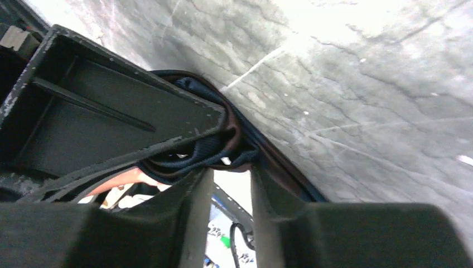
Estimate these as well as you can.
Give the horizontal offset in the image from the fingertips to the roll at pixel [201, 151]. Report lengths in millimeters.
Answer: 15 millimeters left
